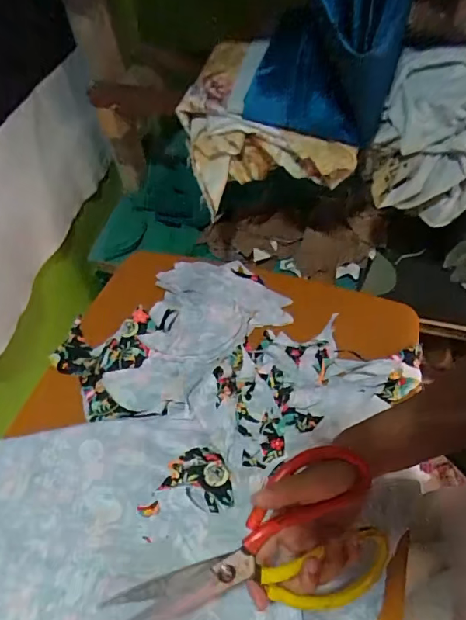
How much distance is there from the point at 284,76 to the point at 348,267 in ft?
1.093

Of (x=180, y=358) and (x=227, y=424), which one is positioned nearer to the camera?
(x=227, y=424)

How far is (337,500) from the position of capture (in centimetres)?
33.2

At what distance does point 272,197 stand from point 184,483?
0.570 meters

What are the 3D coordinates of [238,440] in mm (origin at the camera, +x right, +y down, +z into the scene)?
(7, 156, 530)

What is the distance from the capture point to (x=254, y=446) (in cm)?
52.5

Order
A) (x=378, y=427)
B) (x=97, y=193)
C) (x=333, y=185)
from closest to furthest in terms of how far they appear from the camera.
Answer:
(x=378, y=427), (x=333, y=185), (x=97, y=193)

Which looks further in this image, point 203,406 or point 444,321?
point 444,321

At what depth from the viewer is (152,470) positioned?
1.680ft

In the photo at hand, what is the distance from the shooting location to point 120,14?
2.458ft

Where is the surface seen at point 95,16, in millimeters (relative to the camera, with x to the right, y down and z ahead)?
(-209, -447, 750)

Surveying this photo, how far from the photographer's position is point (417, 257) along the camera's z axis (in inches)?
32.43

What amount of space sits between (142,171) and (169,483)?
0.651 metres

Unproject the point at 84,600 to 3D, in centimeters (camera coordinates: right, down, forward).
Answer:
(-13.9, 27.3, 41.6)

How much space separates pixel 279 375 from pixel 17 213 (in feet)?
1.663

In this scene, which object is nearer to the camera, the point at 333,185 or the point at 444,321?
the point at 333,185

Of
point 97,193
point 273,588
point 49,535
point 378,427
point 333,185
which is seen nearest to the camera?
point 273,588

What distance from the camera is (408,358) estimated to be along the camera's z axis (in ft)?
1.926

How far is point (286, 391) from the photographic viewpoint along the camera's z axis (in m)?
0.559

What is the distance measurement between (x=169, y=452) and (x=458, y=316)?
1.737ft

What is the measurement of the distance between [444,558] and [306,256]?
56.1cm

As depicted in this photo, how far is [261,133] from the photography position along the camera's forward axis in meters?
0.623

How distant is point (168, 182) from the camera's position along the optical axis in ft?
3.090
